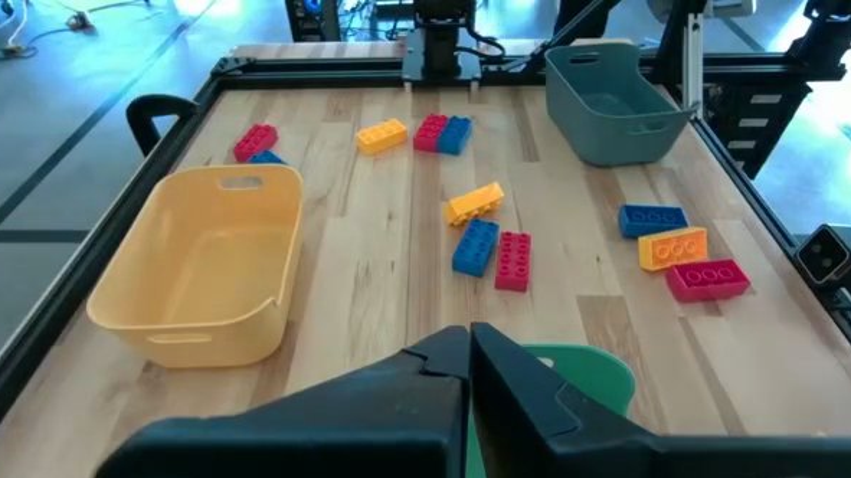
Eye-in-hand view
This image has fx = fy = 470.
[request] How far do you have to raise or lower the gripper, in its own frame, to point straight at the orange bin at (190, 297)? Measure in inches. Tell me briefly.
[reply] It's 5.1 inches down in the gripper's frame.
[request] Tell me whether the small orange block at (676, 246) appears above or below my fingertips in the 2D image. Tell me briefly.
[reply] The small orange block at (676, 246) appears above the fingertips in the 2D image.
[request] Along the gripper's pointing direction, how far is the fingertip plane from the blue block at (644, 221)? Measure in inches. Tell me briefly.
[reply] That'd be 14.9 inches.
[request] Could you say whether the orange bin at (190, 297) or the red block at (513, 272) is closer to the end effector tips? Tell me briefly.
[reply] Should be the red block.
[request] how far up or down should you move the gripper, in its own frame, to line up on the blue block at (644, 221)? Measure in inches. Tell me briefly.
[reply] Go 2.7 inches down.
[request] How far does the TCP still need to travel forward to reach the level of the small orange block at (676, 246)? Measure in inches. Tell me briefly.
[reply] That'd be 13.5 inches.
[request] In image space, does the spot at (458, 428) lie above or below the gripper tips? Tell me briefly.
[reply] The spot at (458, 428) appears below the gripper tips in the picture.
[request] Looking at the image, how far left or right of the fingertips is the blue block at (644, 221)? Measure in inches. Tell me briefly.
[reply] My estimate is 8.7 inches right.
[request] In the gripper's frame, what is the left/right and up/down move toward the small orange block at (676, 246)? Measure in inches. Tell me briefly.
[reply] It's 9.4 inches right and 3.4 inches down.
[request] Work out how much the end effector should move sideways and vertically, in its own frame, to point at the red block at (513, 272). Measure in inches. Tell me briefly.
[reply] Move the gripper 2.9 inches right and 4.2 inches down.
